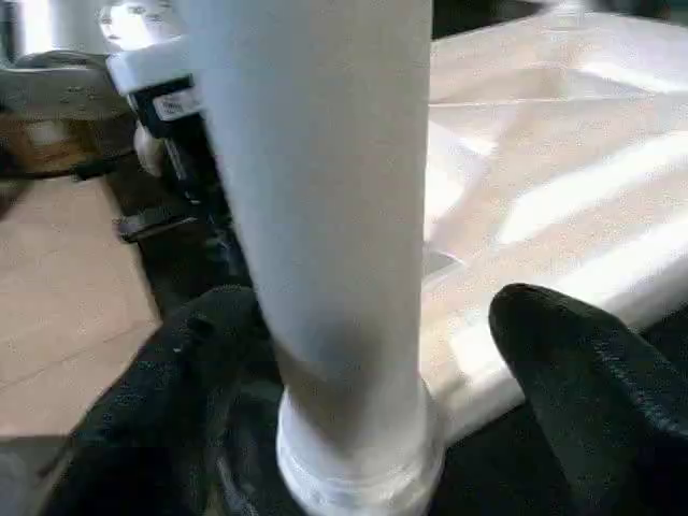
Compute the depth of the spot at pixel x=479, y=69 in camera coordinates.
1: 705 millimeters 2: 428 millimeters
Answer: 2
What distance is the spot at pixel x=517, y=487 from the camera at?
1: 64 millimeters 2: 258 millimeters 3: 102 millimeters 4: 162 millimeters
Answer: 4
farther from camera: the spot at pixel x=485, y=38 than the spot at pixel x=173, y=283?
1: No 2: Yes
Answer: 2
